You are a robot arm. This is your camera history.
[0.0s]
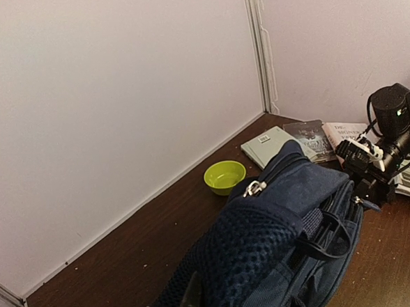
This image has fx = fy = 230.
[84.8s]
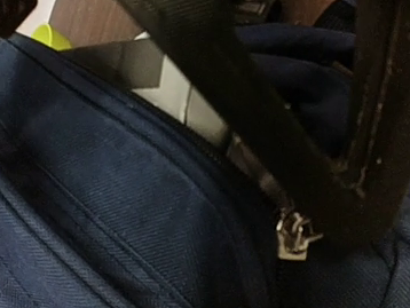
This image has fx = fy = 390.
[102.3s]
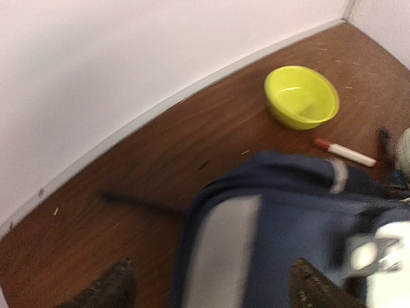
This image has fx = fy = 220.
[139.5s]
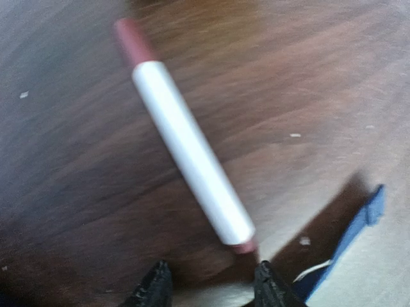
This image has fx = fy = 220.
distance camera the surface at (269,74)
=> Its depth is about 9.6 centimeters.
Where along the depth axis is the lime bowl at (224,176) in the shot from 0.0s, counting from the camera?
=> 66.4 centimeters, roughly.
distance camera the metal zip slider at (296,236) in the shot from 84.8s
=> Roughly 9.6 centimeters.
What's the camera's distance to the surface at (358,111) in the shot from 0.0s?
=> I'd say 71.0 centimeters.
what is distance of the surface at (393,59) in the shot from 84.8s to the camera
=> I'd say 6.0 centimeters.
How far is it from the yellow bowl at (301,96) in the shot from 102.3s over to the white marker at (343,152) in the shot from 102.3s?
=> ~11.7 centimeters
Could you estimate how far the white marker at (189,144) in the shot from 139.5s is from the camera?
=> Its depth is about 9.1 centimeters.
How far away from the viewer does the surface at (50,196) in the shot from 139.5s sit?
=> Estimated at 9.4 centimeters.
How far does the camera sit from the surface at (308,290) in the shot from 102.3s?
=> Close to 7.7 centimeters.
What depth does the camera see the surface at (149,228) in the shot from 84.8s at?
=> About 11.1 centimeters from the camera.
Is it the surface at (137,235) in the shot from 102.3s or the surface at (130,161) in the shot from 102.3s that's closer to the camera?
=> Closer: the surface at (137,235) in the shot from 102.3s
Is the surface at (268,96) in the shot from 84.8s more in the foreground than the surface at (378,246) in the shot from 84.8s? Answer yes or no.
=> Yes
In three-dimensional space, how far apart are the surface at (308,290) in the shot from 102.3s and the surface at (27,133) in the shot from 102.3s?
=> They're about 33.1 centimeters apart.
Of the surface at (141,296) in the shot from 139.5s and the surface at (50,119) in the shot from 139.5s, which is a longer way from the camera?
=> It's the surface at (50,119) in the shot from 139.5s.
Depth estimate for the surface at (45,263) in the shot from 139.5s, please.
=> It's about 9.4 centimeters away.
